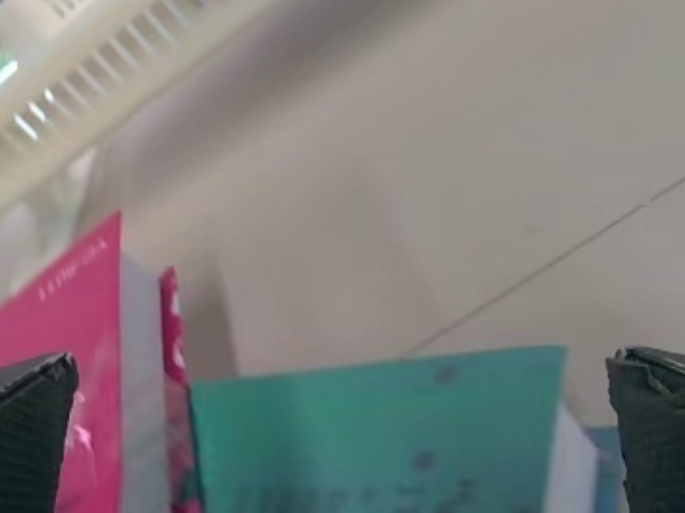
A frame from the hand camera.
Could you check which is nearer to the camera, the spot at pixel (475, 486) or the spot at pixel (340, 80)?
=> spot at pixel (475, 486)
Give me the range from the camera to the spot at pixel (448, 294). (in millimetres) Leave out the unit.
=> 226
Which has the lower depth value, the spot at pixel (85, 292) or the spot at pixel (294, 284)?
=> spot at pixel (85, 292)
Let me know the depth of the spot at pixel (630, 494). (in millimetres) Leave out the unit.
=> 98
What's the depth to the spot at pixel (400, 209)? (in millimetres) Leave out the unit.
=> 268
